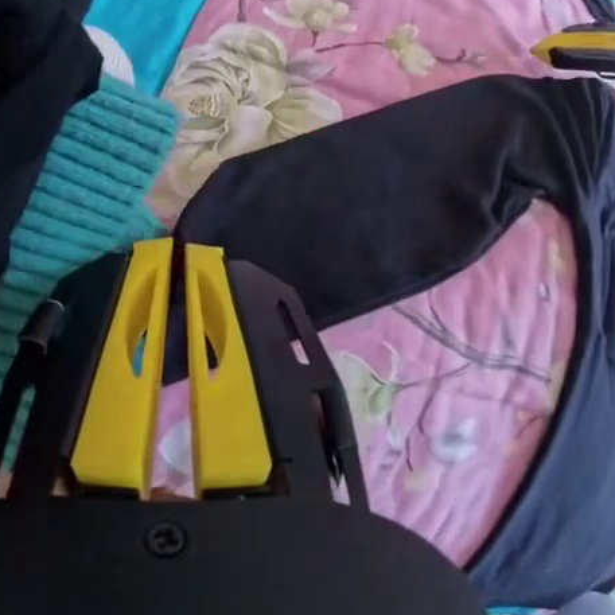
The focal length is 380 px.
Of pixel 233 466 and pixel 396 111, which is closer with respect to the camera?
pixel 233 466

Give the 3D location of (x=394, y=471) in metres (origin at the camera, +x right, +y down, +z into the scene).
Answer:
(0.074, 0.128, 0.292)

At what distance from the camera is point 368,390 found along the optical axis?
0.919 ft

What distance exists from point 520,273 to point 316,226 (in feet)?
0.621

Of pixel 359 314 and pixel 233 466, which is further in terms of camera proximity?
pixel 359 314

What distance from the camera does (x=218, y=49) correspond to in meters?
0.275

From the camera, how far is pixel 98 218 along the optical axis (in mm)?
116

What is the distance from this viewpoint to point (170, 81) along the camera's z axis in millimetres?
265

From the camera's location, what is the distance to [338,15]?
0.983 feet

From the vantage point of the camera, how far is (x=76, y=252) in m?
0.113

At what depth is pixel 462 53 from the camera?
32.5 cm

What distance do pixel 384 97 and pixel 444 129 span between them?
0.059 meters

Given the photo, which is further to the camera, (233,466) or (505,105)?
(505,105)

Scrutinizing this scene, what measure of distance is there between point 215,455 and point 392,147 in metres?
0.287

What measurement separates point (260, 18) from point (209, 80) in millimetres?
89

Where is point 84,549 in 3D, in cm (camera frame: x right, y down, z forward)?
(-2.9, 3.7, 4.4)

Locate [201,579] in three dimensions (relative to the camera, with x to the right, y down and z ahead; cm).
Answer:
(-1.2, 3.9, 4.6)

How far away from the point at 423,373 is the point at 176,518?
264mm

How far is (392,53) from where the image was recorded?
0.308 m

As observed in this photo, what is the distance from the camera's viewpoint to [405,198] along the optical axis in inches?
11.51

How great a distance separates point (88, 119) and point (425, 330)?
26.3 cm
